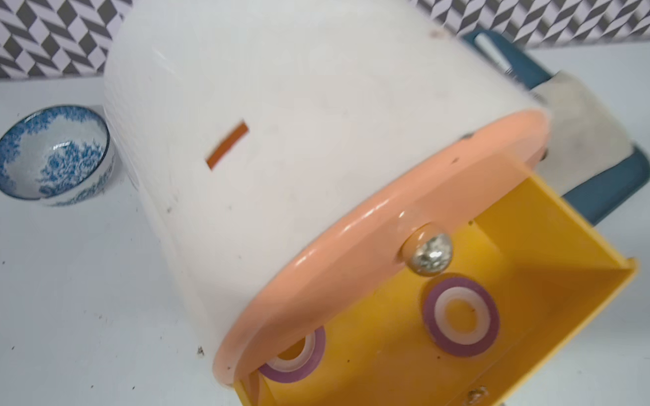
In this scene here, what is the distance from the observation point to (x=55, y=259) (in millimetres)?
363

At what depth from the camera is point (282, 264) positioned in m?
0.116

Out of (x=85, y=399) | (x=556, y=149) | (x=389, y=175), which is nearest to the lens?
(x=389, y=175)

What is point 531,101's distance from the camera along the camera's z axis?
0.154 metres

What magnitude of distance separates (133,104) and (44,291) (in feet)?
0.970

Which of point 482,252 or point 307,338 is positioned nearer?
point 307,338

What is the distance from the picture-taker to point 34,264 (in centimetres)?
36.0

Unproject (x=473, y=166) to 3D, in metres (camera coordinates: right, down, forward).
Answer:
(0.059, -0.013, 0.135)

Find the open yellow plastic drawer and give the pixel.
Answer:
(385, 379)

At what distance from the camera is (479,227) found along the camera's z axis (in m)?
0.280

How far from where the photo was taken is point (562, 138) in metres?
0.445

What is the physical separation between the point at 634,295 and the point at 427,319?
0.279m

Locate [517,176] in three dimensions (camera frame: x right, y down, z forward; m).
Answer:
(0.111, -0.014, 0.196)

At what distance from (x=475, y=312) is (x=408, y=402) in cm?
8.2

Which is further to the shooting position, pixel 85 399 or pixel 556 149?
pixel 556 149

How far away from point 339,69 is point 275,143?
0.041 metres

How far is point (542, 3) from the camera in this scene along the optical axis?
0.514 meters

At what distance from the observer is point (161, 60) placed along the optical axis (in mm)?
169
